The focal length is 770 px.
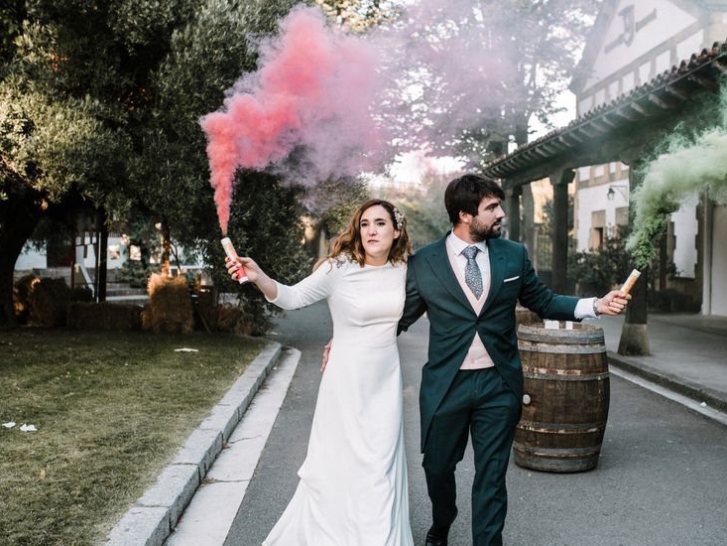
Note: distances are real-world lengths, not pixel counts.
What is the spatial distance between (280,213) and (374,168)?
1628 mm

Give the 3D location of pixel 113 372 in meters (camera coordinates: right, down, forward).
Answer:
(-2.97, 1.19, 9.31)

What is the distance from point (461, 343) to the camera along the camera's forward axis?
12.6 ft

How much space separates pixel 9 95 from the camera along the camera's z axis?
34.0 feet

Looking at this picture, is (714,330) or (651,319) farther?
(651,319)

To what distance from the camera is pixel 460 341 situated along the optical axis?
383 centimetres

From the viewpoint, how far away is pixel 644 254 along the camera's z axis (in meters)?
4.25

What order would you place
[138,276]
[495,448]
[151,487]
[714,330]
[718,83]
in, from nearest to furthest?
[495,448]
[151,487]
[718,83]
[714,330]
[138,276]

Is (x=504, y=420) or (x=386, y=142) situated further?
(x=386, y=142)

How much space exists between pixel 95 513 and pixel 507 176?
1641 cm

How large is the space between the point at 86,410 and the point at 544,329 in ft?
13.8

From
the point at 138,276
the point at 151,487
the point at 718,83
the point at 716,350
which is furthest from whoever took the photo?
the point at 138,276

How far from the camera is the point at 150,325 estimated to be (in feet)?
46.3

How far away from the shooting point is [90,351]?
11.0 m

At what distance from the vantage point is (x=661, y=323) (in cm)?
1728

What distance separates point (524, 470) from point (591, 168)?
22.5 meters

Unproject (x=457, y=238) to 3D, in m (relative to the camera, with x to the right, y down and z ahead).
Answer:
(0.50, -0.18, 4.05)

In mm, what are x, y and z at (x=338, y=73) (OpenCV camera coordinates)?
(-323, -2622, 10149)

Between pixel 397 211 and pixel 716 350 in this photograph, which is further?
pixel 716 350

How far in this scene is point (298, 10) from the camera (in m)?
10.9

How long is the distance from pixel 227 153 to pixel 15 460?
2.96 m

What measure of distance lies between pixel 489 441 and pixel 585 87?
2668 cm

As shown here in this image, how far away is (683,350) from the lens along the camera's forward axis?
12352 mm
